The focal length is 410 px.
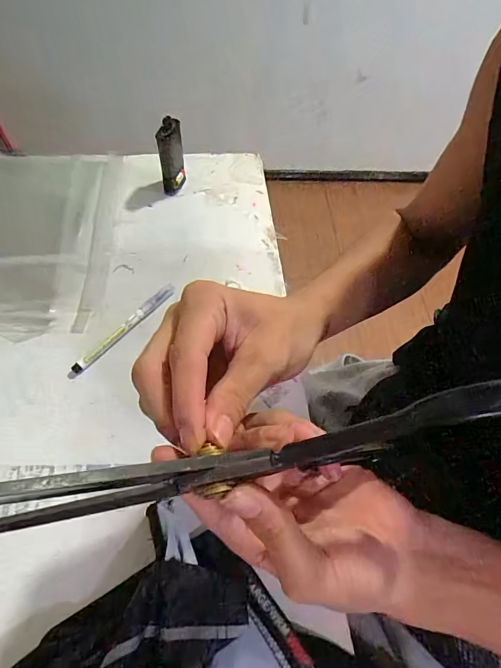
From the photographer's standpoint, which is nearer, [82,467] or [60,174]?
[82,467]

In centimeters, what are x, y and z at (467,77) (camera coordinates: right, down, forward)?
(18.5, -21.9, 34.8)

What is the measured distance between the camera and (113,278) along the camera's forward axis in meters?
0.478

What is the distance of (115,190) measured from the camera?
54.9cm

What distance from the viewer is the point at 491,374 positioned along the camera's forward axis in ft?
1.115

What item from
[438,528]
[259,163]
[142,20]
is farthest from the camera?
[259,163]

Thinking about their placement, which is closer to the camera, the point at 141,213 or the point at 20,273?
the point at 20,273

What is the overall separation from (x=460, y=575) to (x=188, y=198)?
49.9cm

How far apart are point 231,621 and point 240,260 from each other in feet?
1.196

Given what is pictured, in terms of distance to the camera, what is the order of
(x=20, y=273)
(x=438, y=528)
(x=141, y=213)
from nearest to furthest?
(x=438, y=528) → (x=20, y=273) → (x=141, y=213)

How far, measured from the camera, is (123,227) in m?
0.520

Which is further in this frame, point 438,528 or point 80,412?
point 80,412

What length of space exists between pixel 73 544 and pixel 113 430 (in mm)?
97

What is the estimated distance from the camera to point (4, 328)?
43.6cm

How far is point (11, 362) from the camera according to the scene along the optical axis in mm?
420

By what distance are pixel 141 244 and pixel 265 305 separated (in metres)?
0.326

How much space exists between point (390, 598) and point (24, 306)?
1.415ft

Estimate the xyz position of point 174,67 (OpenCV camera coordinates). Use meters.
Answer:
(-0.074, -0.258, 0.396)

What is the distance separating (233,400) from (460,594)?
0.504ft

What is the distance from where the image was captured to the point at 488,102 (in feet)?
0.877

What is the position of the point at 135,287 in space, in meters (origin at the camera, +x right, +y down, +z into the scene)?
(-0.134, -0.055, 0.477)

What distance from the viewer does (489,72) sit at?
0.252m

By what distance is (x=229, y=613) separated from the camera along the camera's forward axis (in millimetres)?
286
